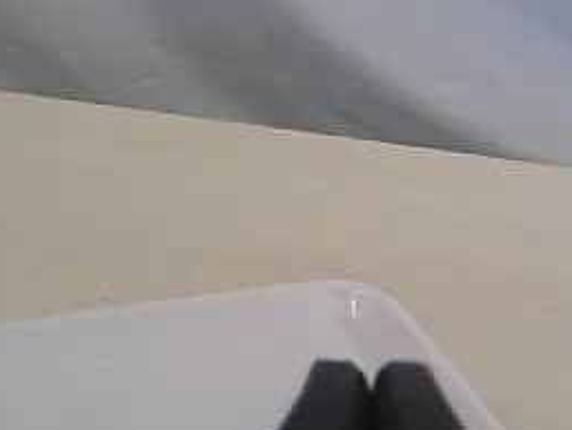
the surface at (339,18) depth from viewpoint: 115.0 cm.
distance from the surface at (76,359) to the surface at (165,221): 12.8 cm.
viewer distance to the surface at (383,275): 56.0 cm.
the surface at (568,83)/the surface at (303,186) farther from lens: The surface at (568,83).
camera depth of the surface at (165,221): 58.2 cm.
farther from lens, the surface at (348,114) or the surface at (76,359): The surface at (348,114).
line length the surface at (383,275) to the surface at (339,18): 63.7 cm.
